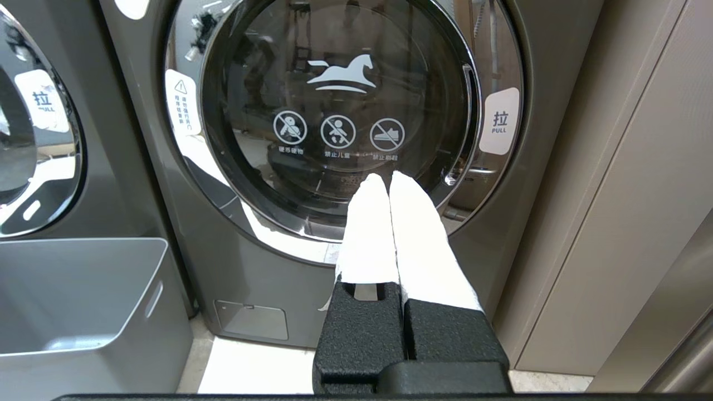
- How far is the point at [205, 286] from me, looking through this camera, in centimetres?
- 79.0 centimetres
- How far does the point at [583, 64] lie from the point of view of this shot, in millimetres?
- 517 millimetres
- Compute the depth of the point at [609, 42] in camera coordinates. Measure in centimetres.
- 48.1 centimetres
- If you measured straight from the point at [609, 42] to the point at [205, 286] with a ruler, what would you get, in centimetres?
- 84.4 centimetres
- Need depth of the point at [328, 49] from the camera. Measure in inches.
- 19.7 inches
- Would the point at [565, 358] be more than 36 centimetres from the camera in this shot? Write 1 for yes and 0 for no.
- 1
